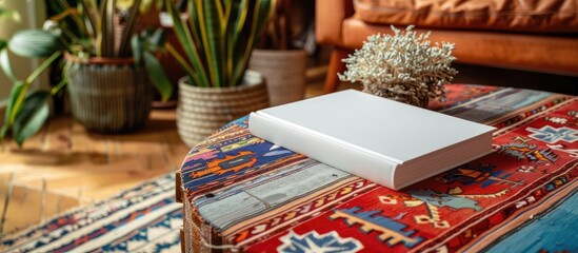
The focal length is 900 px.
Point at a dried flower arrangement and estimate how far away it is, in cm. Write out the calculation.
Pixel: (402, 66)
Opposite edges: (343, 61), (456, 71)
Apparent size = sqrt((456 - 343)^2 + (71 - 61)^2) = 113 px
Actual size: about 16.8 cm
Distance from the camera = focal length * actual size / apparent size = 900 * 16.8 / 113 = 133.8 cm
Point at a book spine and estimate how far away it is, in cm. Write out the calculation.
Pixel: (323, 149)
Opposite edges: (248, 120), (392, 175)
Apparent size = sqrt((392 - 248)^2 + (175 - 120)^2) = 154 px
Actual size: about 19.4 cm
Distance from the camera = focal length * actual size / apparent size = 900 * 19.4 / 154 = 113.4 cm
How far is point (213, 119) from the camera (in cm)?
216.3
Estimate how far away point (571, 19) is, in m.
1.914
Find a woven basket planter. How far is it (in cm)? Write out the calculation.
Pixel: (217, 105)
Opposite edges: (177, 122), (265, 86)
Apparent size = sqrt((265 - 177)^2 + (122 - 86)^2) = 95 px
Actual size: about 23.0 cm
Distance from the camera = focal length * actual size / apparent size = 900 * 23.0 / 95 = 217.9 cm
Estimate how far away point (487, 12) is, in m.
2.020
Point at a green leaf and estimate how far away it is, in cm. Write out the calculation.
Pixel: (31, 116)
Opposite edges: (16, 142), (45, 92)
Apparent size = sqrt((45 - 16)^2 + (142 - 92)^2) = 58 px
Actual size: about 14.0 cm
Distance from the camera = focal length * actual size / apparent size = 900 * 14.0 / 58 = 217.2 cm
